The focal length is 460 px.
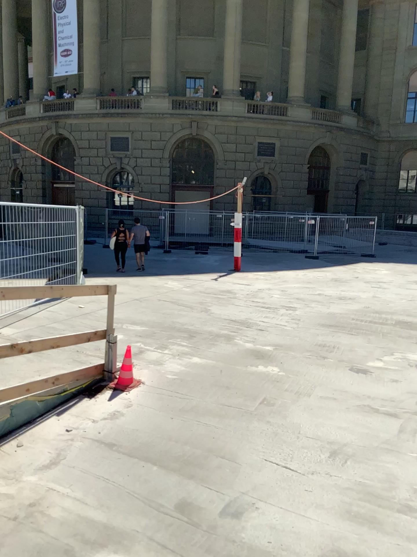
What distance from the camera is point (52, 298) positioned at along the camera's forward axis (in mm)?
4539

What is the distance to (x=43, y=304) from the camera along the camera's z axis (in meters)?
4.45

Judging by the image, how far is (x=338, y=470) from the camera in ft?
12.4

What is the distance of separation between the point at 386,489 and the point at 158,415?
2.18 meters

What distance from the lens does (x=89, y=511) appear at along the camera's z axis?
3.28m

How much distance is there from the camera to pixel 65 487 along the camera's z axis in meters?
3.57

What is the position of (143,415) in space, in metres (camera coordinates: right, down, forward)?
(-0.67, 1.40, 4.65)

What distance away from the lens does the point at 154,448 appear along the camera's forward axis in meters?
4.07

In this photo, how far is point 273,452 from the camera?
403 centimetres

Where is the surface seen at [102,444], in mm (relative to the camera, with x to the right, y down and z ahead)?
(-975, 1514, 4188)

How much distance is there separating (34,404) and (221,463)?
199 centimetres

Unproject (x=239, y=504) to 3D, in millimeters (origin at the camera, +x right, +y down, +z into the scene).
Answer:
(214, 1653, 3350)

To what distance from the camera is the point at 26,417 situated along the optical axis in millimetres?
4480

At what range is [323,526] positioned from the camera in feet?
10.3
